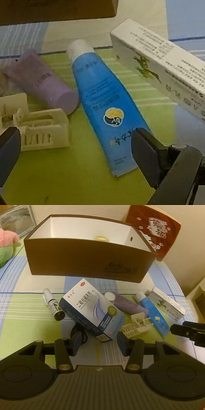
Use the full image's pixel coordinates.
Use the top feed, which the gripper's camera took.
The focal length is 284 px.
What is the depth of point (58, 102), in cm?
25.2
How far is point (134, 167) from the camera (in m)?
0.215
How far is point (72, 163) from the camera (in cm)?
23.5
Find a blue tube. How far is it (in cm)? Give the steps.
Pixel: (103, 102)
Endpoints: (85, 114), (129, 94)
Size in pixels = sqrt((129 - 85)**2 + (114 - 94)**2) = 48 px
Real size ~ 4.4 cm
Distance = focal length * real size / size in pixels = 284 * 4.4 / 48 = 26.0 cm
